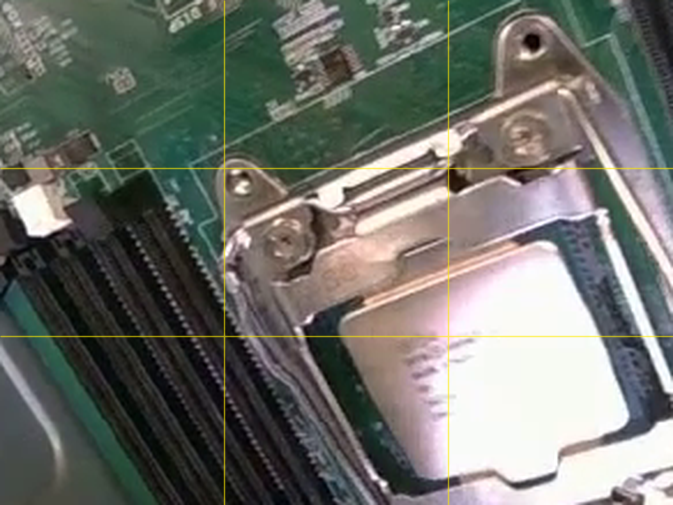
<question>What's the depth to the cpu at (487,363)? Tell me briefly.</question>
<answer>Maybe 16.1 cm.</answer>
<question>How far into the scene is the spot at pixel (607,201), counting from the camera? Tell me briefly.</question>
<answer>About 15.0 cm.</answer>
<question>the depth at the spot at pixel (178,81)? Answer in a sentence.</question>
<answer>I'd estimate 16.7 cm.</answer>
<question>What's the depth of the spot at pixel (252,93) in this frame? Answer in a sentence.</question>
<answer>I'd estimate 16.4 cm.</answer>
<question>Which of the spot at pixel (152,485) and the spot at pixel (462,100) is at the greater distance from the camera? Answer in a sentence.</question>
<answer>The spot at pixel (152,485) is more distant.</answer>
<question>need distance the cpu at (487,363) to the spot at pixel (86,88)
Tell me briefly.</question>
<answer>Looks like 8.9 cm.</answer>
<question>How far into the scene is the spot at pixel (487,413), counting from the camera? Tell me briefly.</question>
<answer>16.4 cm or so.</answer>
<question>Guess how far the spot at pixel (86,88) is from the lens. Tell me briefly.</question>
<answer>Somewhere near 17.2 cm.</answer>
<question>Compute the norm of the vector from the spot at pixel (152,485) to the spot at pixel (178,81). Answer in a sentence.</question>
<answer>The distance is about 8.8 cm.</answer>
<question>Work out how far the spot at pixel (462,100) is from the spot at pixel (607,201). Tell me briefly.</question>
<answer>Estimated: 2.9 cm.</answer>
